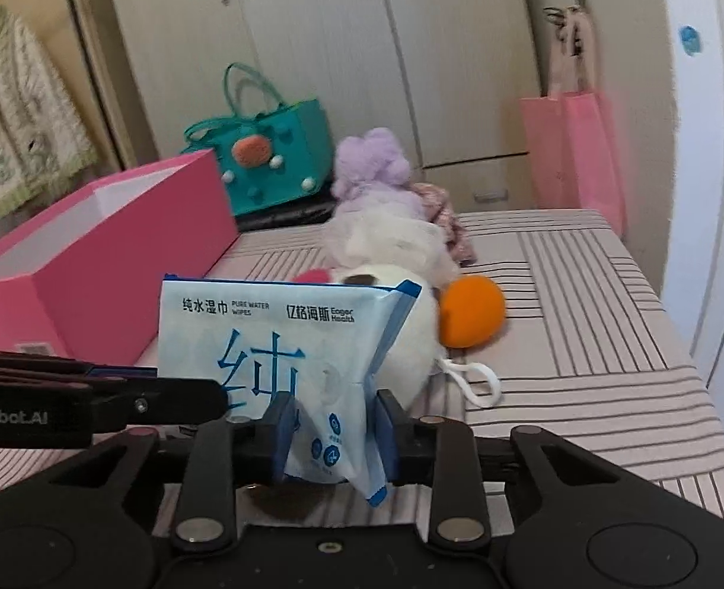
[INFO] the striped table located at column 591, row 319 to the surface at column 134, row 116 dist: 139.6 cm
[INFO] line length the open pink box located at column 99, row 272 to the orange ball located at column 472, row 310: 26.2 cm
[INFO] sensor-to-surface at column 415, row 228 distance: 26.2 cm
[INFO] range to the open pink box located at column 99, row 272: 28.6 cm
[INFO] the orange ball located at column 472, row 310 vs the pink paper bag located at column 573, row 147 closest: the orange ball
[INFO] the teal bag located at column 277, row 159 compared to the striped table located at column 591, row 319, nearer: the striped table
[INFO] the teal bag located at column 277, row 159 to the pink paper bag located at column 573, row 147 dist: 61.4 cm
[INFO] depth to the surface at column 313, row 240: 46.2 cm
